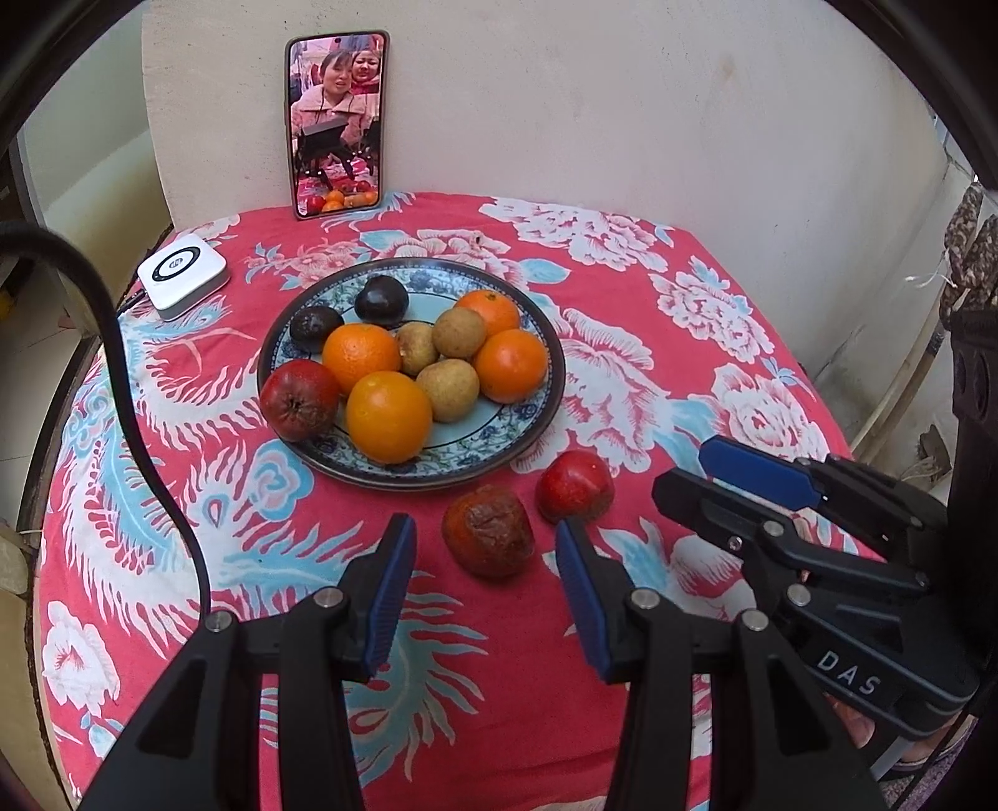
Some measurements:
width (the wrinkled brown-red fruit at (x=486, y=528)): 2.9 centimetres
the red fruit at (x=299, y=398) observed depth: 12.5 centimetres
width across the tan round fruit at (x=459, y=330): 2.3 centimetres
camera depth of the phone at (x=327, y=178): 24.0 centimetres
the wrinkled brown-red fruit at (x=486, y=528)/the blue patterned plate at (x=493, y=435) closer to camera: The wrinkled brown-red fruit
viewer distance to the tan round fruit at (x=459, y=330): 15.5 centimetres
